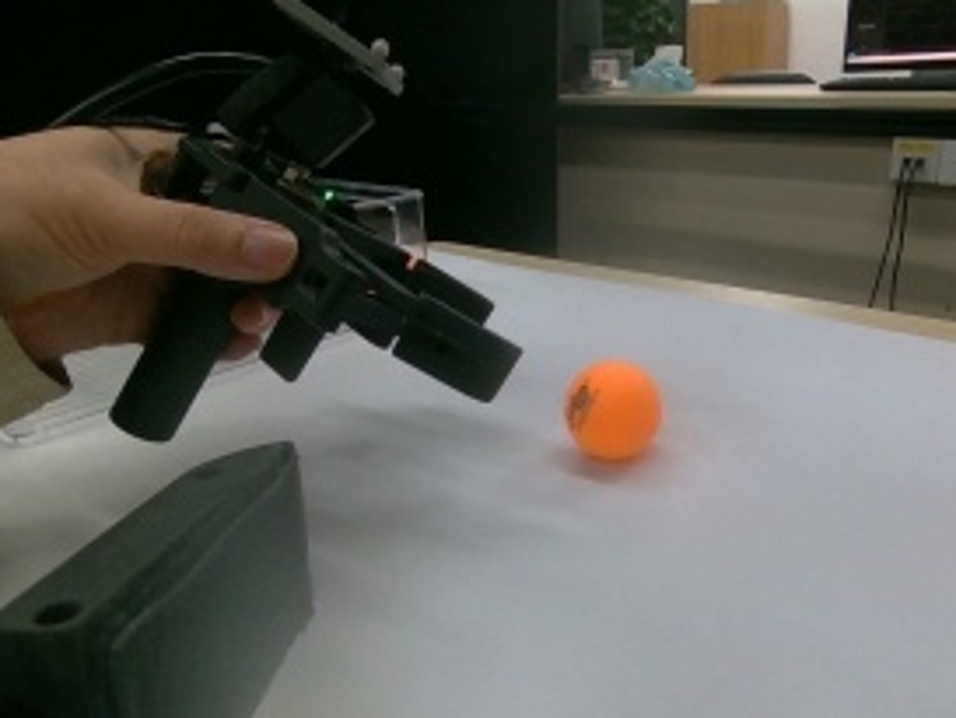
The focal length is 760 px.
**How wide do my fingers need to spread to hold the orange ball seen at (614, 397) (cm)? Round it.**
4

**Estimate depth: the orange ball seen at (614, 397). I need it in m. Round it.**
0.30

